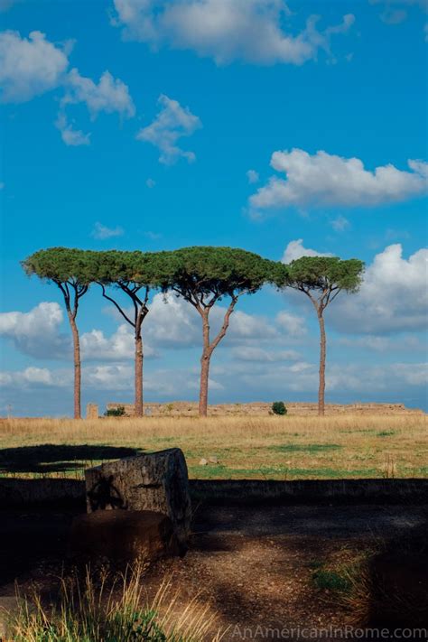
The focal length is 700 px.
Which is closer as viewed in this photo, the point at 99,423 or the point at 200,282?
the point at 99,423

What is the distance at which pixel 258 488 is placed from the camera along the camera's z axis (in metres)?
12.3

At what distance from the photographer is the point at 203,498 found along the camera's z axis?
434 inches

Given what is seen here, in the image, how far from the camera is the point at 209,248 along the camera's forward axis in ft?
157

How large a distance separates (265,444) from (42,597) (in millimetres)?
19261

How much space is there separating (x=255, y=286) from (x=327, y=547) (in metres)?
41.1

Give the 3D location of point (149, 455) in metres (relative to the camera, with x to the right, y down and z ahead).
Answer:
(-0.76, 1.59, 8.27)

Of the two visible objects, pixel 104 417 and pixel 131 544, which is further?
pixel 104 417

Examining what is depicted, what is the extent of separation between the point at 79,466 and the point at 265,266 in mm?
31093

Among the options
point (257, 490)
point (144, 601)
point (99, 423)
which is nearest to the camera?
point (144, 601)

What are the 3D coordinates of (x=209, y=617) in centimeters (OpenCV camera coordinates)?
(-4, 259, 611)

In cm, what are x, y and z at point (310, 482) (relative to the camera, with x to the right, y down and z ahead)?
(175, 293, 1267)

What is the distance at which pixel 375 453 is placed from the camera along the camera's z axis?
2206cm

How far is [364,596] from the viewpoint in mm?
6418

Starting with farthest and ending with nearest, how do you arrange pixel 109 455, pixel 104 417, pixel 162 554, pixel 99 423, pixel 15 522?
pixel 104 417, pixel 99 423, pixel 109 455, pixel 15 522, pixel 162 554

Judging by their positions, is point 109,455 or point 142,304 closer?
point 109,455

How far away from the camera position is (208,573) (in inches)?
283

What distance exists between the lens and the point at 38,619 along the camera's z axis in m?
5.29

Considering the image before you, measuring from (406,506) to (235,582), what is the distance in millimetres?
4265

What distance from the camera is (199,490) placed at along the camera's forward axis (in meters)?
12.2

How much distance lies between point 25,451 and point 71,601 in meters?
19.5

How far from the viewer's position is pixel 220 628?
5777 mm

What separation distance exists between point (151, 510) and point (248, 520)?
181 centimetres
